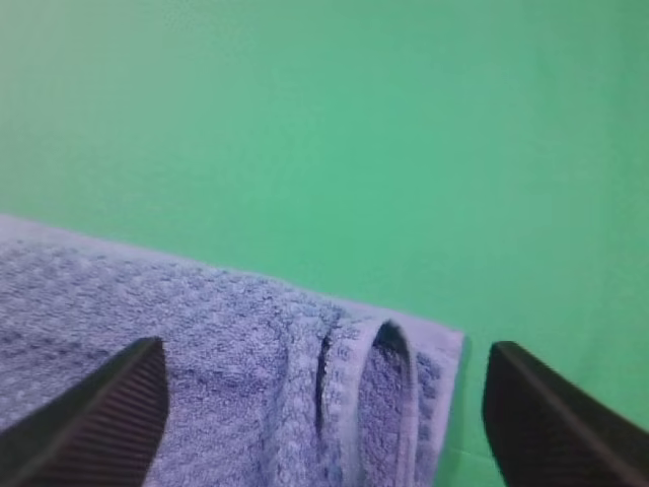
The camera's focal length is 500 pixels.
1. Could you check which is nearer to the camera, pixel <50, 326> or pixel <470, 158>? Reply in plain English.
The nearer to the camera, of pixel <50, 326> and pixel <470, 158>, is pixel <50, 326>.
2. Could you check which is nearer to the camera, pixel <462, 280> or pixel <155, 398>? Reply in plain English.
The nearer to the camera, of pixel <462, 280> and pixel <155, 398>, is pixel <155, 398>.
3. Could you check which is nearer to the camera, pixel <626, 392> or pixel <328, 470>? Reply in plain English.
The nearer to the camera, of pixel <626, 392> and pixel <328, 470>, is pixel <328, 470>.
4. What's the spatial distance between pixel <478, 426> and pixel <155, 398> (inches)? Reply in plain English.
The distance separating pixel <478, 426> and pixel <155, 398> is roughly 7.0 in.
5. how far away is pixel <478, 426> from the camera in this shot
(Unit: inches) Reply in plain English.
The range from the camera to pixel <478, 426> is 9.4 in.
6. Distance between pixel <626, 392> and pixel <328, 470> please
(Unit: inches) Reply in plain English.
The actual distance between pixel <626, 392> and pixel <328, 470> is close to 6.2 in.
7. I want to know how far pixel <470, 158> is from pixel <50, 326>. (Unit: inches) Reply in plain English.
The vector from pixel <470, 158> to pixel <50, 326> has a length of 8.3 in.
